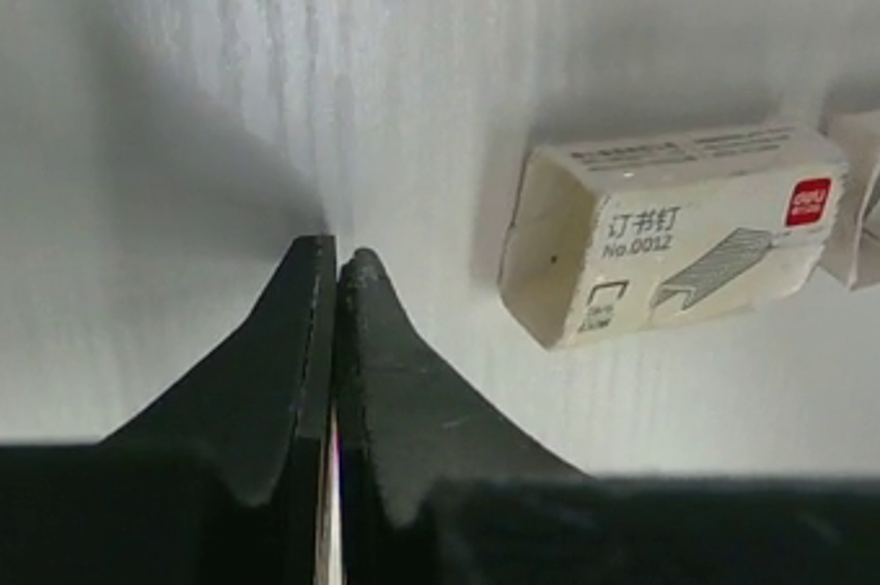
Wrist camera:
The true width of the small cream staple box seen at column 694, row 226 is 30 millimetres.
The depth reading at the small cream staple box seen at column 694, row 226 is 156 millimetres.
